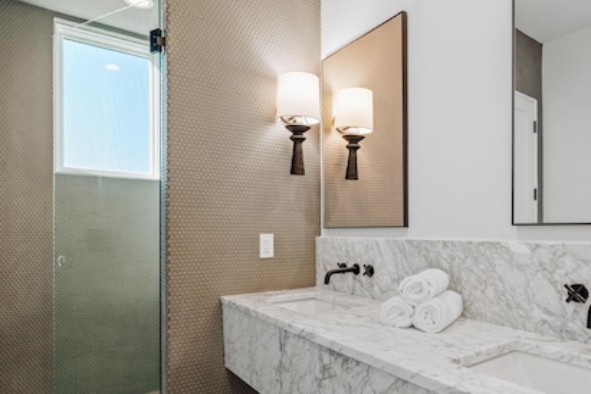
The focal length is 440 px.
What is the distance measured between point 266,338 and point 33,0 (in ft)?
7.96

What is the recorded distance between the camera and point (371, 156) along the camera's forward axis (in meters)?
1.95

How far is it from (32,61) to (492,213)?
106 inches

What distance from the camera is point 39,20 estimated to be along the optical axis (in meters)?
2.81

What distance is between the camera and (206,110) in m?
1.97

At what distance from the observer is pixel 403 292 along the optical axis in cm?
133

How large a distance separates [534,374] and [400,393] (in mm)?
438

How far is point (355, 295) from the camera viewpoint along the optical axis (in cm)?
193

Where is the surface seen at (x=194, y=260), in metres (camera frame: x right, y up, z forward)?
(-0.42, -0.28, 1.90)

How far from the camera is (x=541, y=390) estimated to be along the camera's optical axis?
1.04m

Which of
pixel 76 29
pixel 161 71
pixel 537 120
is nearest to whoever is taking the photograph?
pixel 537 120

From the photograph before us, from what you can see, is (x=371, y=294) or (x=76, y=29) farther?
(x=76, y=29)

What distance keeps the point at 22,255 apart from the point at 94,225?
71 cm

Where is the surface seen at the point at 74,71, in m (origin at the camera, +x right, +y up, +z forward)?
(-1.12, 0.63, 2.45)

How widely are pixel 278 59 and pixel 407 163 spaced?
85 cm

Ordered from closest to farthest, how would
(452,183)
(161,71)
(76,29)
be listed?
(452,183), (161,71), (76,29)

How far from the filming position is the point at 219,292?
6.37 feet

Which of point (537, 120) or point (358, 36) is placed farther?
point (358, 36)

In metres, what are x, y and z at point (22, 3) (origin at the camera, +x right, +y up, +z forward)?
(-1.53, 1.08, 2.77)

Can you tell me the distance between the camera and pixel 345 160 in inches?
82.1

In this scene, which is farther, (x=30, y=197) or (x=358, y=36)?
(x=30, y=197)

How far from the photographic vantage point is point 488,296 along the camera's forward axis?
4.43 feet

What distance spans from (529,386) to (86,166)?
85.8 inches
